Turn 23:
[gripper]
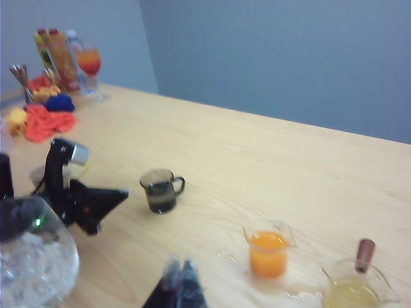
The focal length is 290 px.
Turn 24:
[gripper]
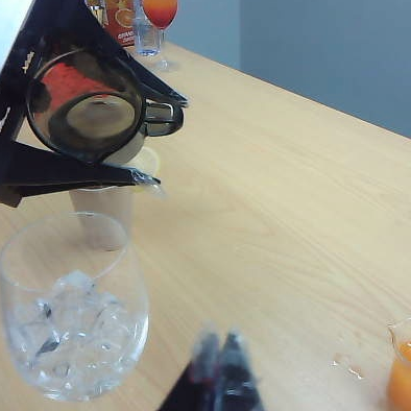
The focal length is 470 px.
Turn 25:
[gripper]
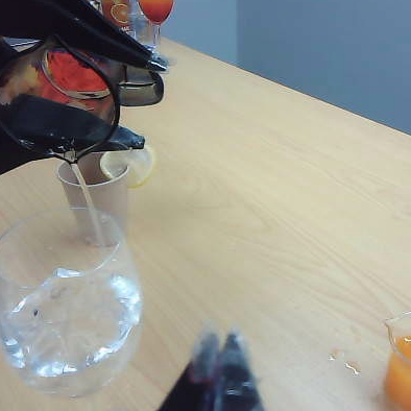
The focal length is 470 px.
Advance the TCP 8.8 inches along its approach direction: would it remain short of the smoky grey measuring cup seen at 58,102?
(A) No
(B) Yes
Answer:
A
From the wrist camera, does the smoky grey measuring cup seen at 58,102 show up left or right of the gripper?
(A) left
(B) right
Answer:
A
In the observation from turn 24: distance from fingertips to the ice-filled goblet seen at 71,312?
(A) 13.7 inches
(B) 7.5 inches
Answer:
B
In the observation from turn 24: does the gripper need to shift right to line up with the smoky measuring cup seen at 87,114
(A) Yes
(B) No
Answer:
B
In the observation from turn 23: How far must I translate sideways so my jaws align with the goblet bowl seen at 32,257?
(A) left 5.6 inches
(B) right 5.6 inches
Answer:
A
